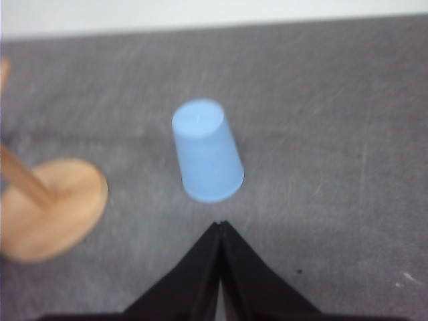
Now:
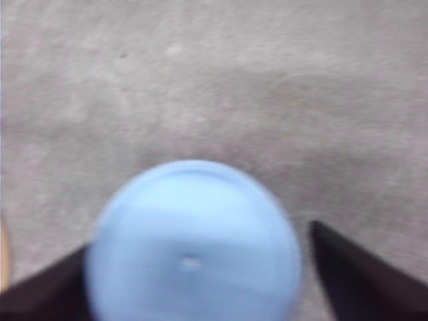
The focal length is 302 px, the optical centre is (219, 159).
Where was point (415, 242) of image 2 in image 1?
[292, 161]
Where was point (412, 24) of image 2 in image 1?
[289, 90]
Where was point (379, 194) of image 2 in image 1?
[277, 147]
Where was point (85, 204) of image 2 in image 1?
[146, 164]
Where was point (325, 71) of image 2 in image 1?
[253, 108]
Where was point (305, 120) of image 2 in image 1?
[245, 125]
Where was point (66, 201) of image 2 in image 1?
[137, 164]
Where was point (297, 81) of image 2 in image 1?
[241, 113]
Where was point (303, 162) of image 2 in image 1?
[245, 140]
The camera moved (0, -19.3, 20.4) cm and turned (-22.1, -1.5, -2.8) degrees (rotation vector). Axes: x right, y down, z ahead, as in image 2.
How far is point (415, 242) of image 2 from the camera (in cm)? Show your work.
Match in image 1: (292, 161)
Lens distortion: small
Without the rotation = (292, 161) rotated by (22.1, 1.5, 2.8) degrees = (309, 43)
Parallax in y = 43 − 242 = -199 px
Pixels from centre = 43 − 159 = -116 px
Depth = (focal length × move down − pixels from centre × move ahead) ÷ parallax = (302 × (-19.3) − (-116) × 20.4) ÷ (-199) = (-5828.6 − (-2366.4)) ÷ (-199) = -3462.2 ÷ (-199) = 17.4 cm
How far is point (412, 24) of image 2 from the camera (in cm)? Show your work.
Match in image 1: (289, 90)
Lens distortion: small
Without the rotation = (289, 90) rotated by (22.1, 1.5, 2.8) degrees = (319, -48)
Parallax in x = 319 − 412 = -93 px
Pixels from centre = 319 − 219 = 100 px
Depth = (focal length × move right − pixels from centre × move ahead) ÷ parallax = (302 × 0 − 100 × 20.4) ÷ (-93) = (0 − 2040) ÷ (-93) = -2040 ÷ (-93) = 21.9 cm
